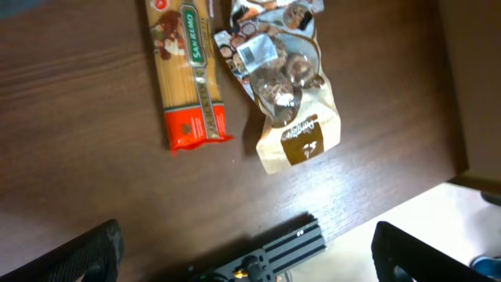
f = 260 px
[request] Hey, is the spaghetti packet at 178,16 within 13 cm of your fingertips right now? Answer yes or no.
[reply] no
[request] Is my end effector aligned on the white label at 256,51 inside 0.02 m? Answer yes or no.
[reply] no
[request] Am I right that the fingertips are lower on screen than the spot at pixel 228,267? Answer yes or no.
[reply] No.
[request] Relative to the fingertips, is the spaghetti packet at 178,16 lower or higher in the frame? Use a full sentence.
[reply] In the frame, the spaghetti packet at 178,16 appears higher than the fingertips.
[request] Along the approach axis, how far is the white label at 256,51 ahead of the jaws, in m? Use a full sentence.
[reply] The along-axis distance from the fingertips to the white label at 256,51 works out to 0.311 m.
